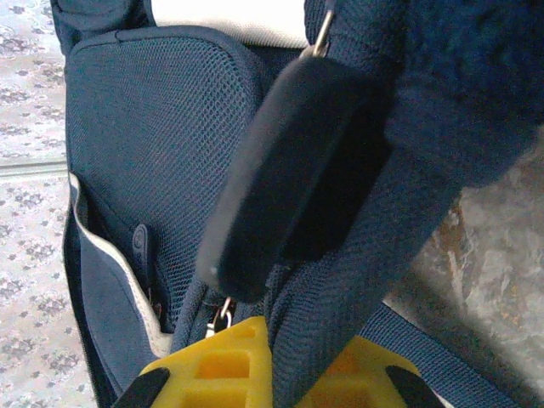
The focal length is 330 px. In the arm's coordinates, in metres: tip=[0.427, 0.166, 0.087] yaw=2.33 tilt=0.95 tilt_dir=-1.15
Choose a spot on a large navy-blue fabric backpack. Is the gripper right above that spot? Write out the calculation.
Large navy-blue fabric backpack: at (257, 174)
Where the gripper would land: (408, 273)
Error right in the picture ≈ 0.029 m, ignoring height (the point only appears left of the landing spot because of the viewpoint)
Error up in the picture ≈ 0.047 m
Picture right, in the arm's axes = (cos(yaw), sin(yaw)) = (cos(2.33), sin(2.33)) = (-0.688, 0.725)
Picture up, in the arm's axes = (-sin(yaw), cos(yaw)) = (-0.725, -0.688)
Move = error right · picture right + error up · picture up = 0.029 · (-0.688, 0.725) + 0.047 · (-0.725, -0.688) = (-0.054, -0.011) m
New position = tip + move = (0.427, 0.166) + (-0.054, -0.011) = (0.373, 0.155) m
Distance to move = √((-0.054)² + (-0.011)²) = 0.055 m
Lined up (within 0.02 m)? 0.055 ≥ 0.02, so no
